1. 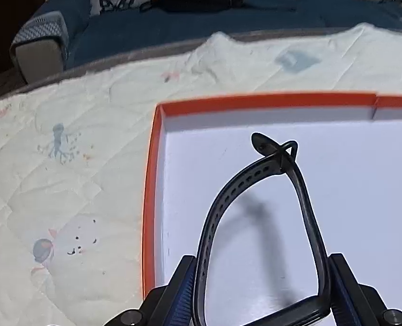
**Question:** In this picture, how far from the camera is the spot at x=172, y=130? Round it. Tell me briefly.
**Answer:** It's 24 centimeters away.

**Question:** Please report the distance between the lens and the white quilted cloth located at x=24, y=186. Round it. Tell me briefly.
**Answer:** It's about 23 centimeters away.

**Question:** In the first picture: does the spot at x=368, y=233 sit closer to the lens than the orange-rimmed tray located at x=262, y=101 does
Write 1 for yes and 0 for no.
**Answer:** 1

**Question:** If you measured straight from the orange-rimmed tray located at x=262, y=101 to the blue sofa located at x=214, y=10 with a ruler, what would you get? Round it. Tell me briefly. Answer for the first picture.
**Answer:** Somewhere around 117 centimeters.

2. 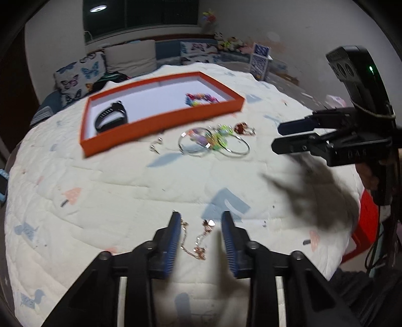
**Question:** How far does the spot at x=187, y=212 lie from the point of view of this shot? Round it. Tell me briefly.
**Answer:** I'd estimate 15 centimeters.

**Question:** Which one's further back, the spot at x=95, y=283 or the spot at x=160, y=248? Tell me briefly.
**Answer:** My answer is the spot at x=160, y=248.

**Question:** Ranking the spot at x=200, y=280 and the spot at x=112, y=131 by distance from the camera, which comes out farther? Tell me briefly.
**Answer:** It would be the spot at x=112, y=131.

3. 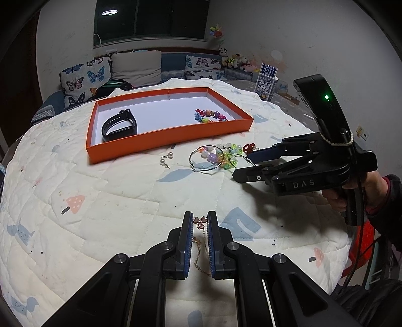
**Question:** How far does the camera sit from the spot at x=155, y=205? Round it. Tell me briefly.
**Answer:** Maybe 16 centimeters.

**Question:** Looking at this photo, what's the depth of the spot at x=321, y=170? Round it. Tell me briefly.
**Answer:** Roughly 11 centimeters.

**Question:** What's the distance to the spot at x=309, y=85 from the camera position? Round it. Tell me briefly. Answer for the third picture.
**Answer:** The spot at x=309, y=85 sits about 9 centimeters away.

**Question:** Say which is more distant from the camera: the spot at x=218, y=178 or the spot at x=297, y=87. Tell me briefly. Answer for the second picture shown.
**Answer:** The spot at x=297, y=87.

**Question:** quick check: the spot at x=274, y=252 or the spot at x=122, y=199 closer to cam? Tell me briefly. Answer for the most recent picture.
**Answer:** That's the spot at x=274, y=252.

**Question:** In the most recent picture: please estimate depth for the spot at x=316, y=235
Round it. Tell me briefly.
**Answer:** The depth is 15 centimeters.

